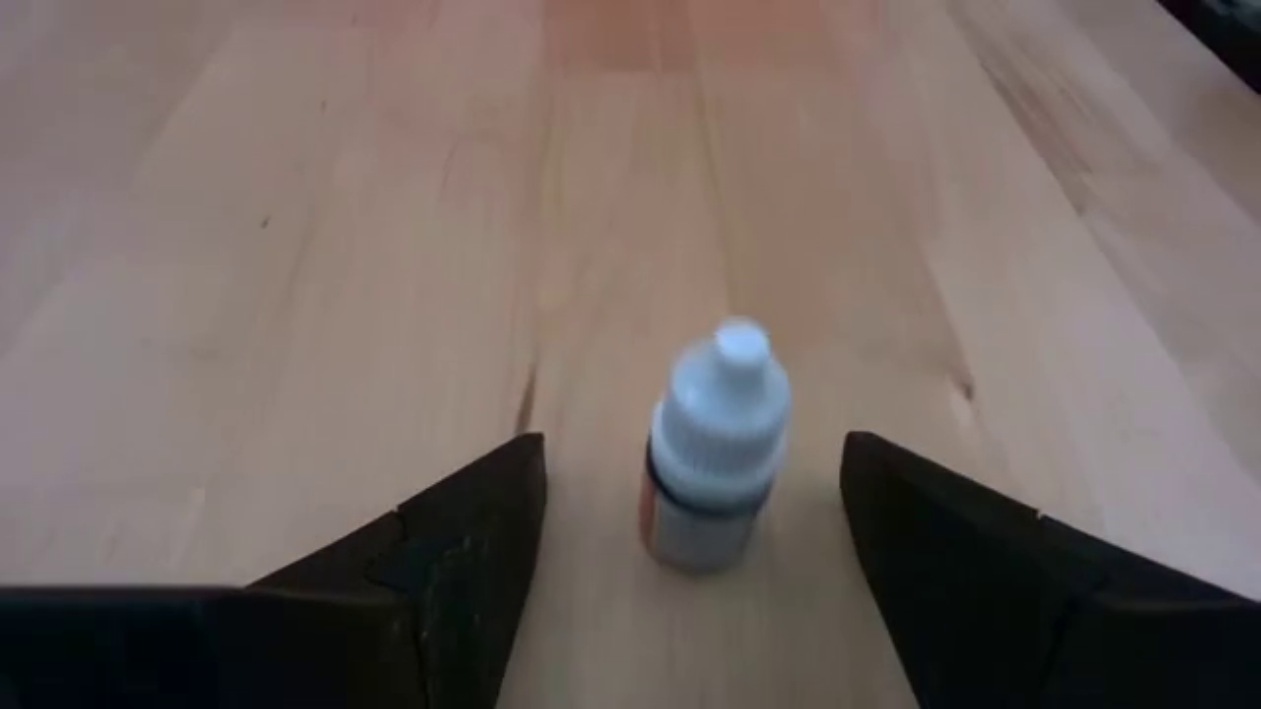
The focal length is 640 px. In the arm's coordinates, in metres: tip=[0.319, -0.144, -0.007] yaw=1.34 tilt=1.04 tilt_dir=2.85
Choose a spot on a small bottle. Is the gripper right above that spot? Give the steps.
Small bottle: at (720, 414)
Spot straight below the gripper: (692, 481)
Gap right in the image: about -0.004 m
Gap up in the image: about -0.013 m (measured parallel to the ground, though from here the point appears above the landing spot)
Image right, in the arm's axes = (cos(yaw), sin(yaw)) = (cos(1.34), sin(1.34)) = (0.229, 0.973)
Image up, in the arm's axes = (-sin(yaw), cos(yaw)) = (-0.973, 0.229)
Move = gap right * image right + gap up * image up = -0.004 * (0.229, 0.973) + (-0.013) * (-0.973, 0.229) = (0.012, -0.007) m
Target = tip + move = (0.319, -0.144) + (0.012, -0.007) = (0.331, -0.151) m
Length of the move = sqrt(0.012^2 + (-0.007)^2) = 0.014 m
Lined up (within 0.02 m)? 0.014 < 0.02, so yes
